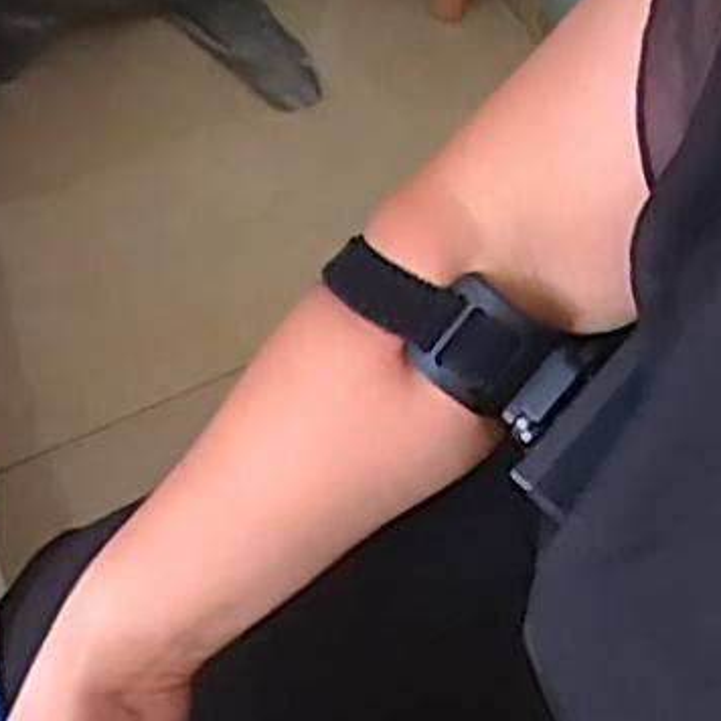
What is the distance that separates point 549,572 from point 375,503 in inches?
2.58

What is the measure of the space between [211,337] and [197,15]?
0.420 meters

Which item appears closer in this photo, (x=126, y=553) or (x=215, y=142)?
(x=126, y=553)

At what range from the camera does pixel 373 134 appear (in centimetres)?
135.4

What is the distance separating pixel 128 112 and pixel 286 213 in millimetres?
218

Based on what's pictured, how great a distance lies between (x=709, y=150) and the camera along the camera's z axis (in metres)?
0.277

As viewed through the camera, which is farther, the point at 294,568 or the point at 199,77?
the point at 199,77

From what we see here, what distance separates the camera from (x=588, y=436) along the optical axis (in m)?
0.374

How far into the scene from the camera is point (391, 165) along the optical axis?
1.354 m

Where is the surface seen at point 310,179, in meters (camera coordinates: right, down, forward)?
(-0.059, -0.216, 1.353)

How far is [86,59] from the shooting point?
133.6 centimetres

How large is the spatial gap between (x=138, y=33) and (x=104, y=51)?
4.8 centimetres

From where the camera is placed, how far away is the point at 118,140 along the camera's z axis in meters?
1.321

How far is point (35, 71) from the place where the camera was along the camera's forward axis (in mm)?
1337

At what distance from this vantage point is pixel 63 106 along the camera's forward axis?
4.345 feet

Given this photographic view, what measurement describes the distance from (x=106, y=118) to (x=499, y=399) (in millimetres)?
1043

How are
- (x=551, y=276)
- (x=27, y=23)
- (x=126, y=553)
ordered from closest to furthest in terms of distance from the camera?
(x=551, y=276), (x=126, y=553), (x=27, y=23)

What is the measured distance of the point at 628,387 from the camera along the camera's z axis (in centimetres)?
37.1

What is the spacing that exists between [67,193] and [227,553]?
1000 mm

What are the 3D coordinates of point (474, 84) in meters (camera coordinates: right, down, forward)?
(0.138, -0.333, 1.360)

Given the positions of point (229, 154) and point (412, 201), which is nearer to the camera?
point (412, 201)

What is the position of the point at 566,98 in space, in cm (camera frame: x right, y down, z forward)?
(6.2, -7.9, 33.8)

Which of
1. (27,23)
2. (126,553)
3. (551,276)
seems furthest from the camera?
(27,23)
